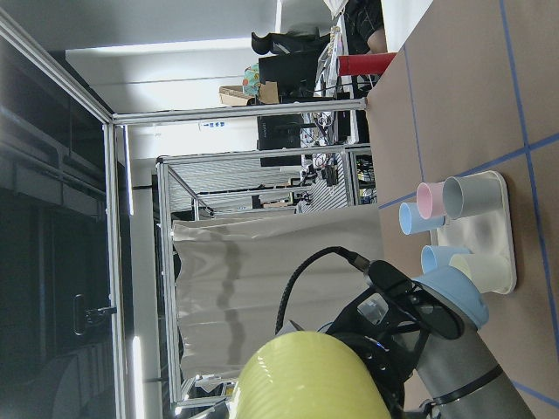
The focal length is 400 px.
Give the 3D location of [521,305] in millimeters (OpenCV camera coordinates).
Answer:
(408, 164, 682)

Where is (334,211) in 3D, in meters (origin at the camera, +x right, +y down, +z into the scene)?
(0.259, 0.017, 1.954)

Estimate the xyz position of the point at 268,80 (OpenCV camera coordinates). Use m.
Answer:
(-0.066, -0.703, 2.224)

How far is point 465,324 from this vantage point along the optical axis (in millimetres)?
442

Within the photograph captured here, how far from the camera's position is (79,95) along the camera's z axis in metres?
1.14

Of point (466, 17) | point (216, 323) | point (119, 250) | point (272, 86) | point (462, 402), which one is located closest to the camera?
point (462, 402)

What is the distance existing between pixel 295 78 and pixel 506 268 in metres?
1.79

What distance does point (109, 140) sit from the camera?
1.39 m

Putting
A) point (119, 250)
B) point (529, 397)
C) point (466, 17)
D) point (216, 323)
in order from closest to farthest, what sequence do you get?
point (529, 397), point (466, 17), point (119, 250), point (216, 323)

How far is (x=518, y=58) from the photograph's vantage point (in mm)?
638

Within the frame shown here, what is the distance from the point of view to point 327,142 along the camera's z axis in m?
2.40

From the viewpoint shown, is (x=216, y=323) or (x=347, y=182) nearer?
(x=216, y=323)

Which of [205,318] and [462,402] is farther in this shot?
[205,318]

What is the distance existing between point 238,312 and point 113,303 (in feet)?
2.38

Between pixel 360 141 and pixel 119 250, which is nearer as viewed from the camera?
pixel 119 250

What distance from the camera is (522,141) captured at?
2.117ft

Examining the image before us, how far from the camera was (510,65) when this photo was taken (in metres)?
0.66

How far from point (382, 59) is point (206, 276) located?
4.117 ft

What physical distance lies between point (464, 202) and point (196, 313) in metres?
1.54

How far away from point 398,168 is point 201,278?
115.8 centimetres

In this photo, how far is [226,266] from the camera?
6.465 ft

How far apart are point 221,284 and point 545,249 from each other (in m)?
1.54

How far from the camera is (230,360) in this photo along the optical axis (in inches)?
76.17
